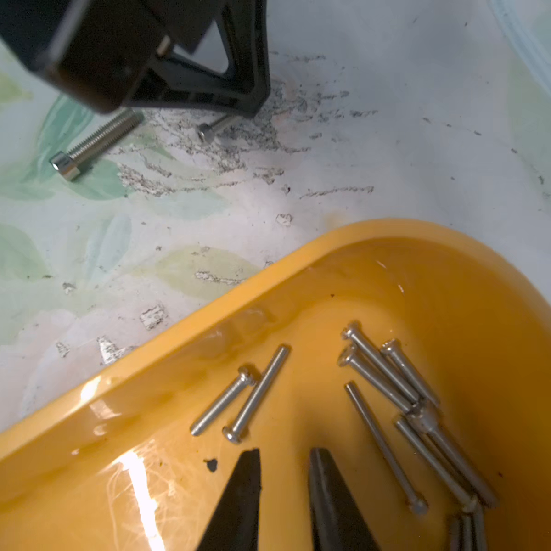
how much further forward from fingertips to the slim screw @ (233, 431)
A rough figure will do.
about 3 centimetres
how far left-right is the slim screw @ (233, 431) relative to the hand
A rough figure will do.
2 centimetres left
